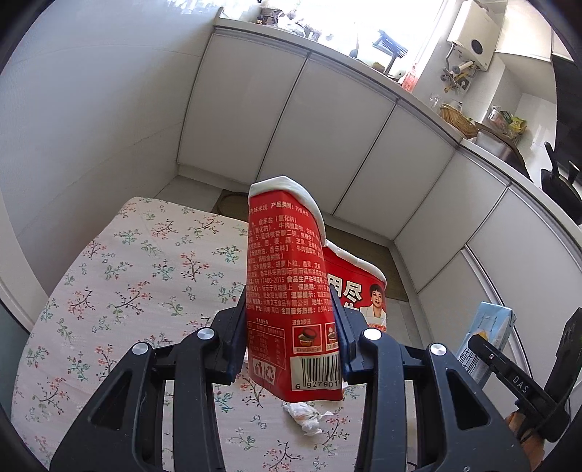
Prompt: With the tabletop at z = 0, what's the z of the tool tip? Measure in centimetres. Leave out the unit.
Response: 20.7

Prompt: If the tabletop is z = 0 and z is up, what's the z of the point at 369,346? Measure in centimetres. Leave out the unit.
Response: 25.3

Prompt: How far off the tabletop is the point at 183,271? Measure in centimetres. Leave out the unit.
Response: 0.0

